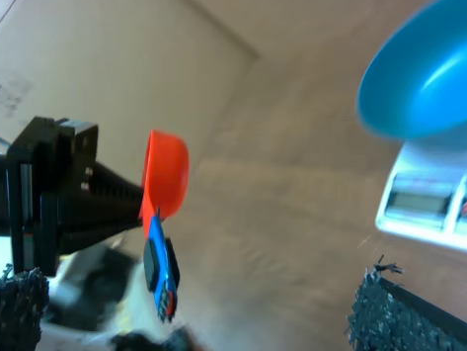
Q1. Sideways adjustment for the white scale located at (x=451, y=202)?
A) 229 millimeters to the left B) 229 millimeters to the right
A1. B

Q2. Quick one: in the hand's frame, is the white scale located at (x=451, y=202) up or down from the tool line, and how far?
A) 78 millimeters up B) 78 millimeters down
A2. B

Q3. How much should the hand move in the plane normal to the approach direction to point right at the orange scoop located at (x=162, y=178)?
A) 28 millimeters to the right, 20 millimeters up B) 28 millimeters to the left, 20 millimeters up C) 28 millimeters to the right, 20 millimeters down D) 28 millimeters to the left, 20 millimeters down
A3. D

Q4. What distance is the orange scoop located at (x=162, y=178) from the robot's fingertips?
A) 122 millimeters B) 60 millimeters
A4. A

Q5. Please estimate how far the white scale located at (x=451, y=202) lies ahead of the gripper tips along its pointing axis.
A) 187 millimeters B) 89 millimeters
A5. A

